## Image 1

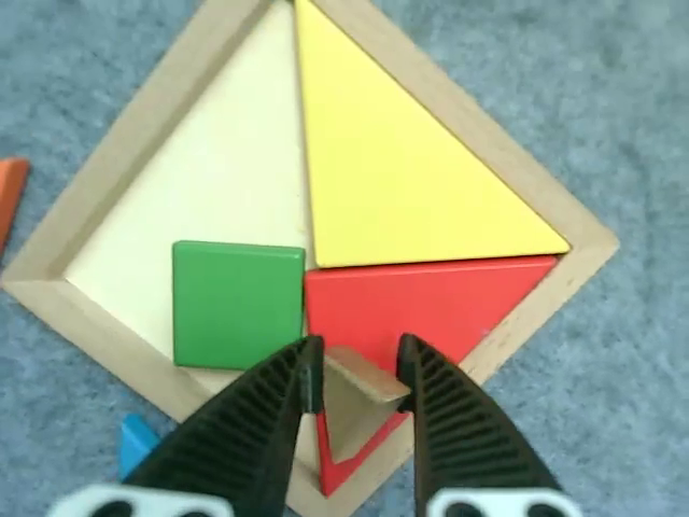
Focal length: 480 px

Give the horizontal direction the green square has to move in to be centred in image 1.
right
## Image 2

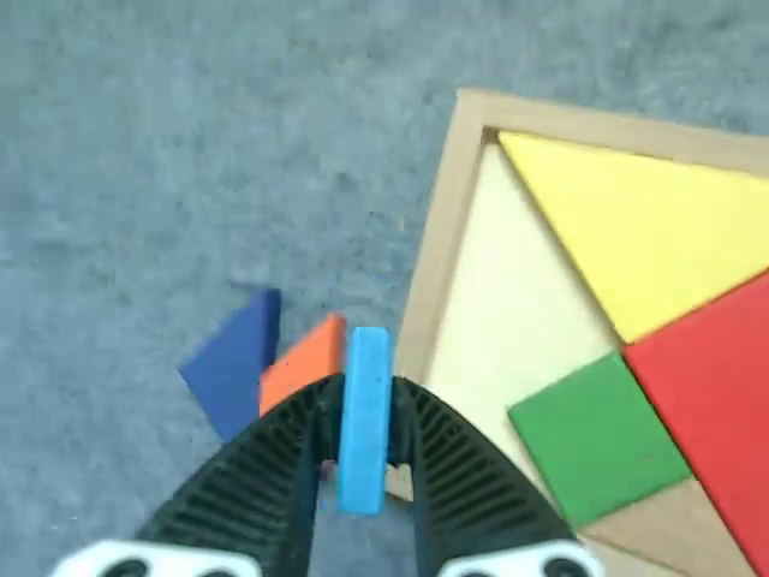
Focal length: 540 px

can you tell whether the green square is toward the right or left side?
right
